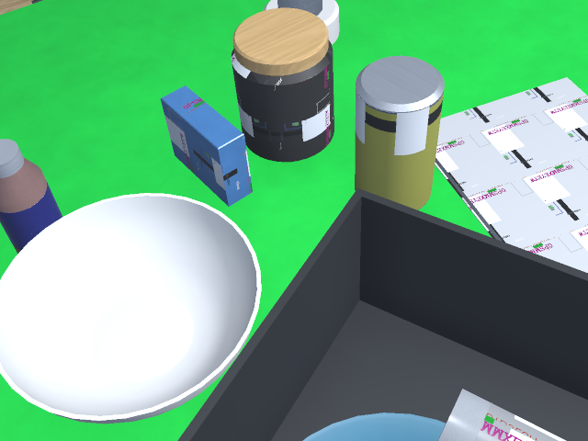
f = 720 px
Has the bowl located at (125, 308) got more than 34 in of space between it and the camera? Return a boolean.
False
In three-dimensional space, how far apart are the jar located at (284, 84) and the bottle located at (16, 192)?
Estimated: 9.0 in.
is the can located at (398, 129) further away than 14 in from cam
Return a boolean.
True
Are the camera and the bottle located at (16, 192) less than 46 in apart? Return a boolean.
True
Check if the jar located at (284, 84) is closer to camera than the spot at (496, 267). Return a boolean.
False
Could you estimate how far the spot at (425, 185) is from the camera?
Roughly 23.4 in from the viewpoint.
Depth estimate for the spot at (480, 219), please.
23.8 in.
